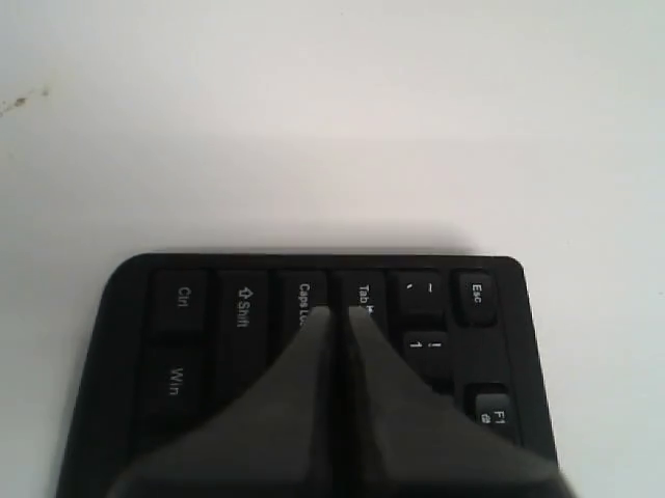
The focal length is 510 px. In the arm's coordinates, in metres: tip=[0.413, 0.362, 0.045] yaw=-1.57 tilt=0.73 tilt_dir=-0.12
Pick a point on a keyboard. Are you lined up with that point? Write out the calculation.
Keyboard: pixel (192, 327)
Going straight down, the gripper lands at: (313, 388)
Offset right in the picture: about -0.039 m
Offset up in the picture: about 0.016 m
Picture right, in the arm's axes = (cos(yaw), sin(yaw)) = (cos(-1.57), sin(-1.57)) = (0.001, -1.000)
Picture up, in the arm's axes = (-sin(yaw), cos(yaw)) = (1.000, 0.001)
Move = offset right * picture right + offset up * picture up = -0.039 * (0.001, -1.000) + 0.016 * (1.000, 0.001) = (0.016, 0.039) m
New position = tip + move = (0.413, 0.362) + (0.016, 0.039) = (0.429, 0.401) m
Distance to move = sqrt(0.016^2 + 0.039^2) = 0.042 m
Lined up (within 0.02 m)? 0.042 >= 0.02, so no
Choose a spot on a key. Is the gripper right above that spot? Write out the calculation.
Key: pixel (179, 291)
Going straight down, the gripper lands at: (313, 388)
Offset right in the picture: about -0.045 m
Offset up in the picture: about 0.027 m
Picture right, in the arm's axes = (cos(yaw), sin(yaw)) = (cos(-1.57), sin(-1.57)) = (0.001, -1.000)
Picture up, in the arm's axes = (-sin(yaw), cos(yaw)) = (1.000, 0.001)
Move = offset right * picture right + offset up * picture up = -0.045 * (0.001, -1.000) + 0.027 * (1.000, 0.001) = (0.027, 0.045) m
New position = tip + move = (0.413, 0.362) + (0.027, 0.045) = (0.440, 0.407) m
Distance to move = sqrt(0.027^2 + 0.045^2) = 0.052 m
Lined up (within 0.02 m)? 0.052 >= 0.02, so no
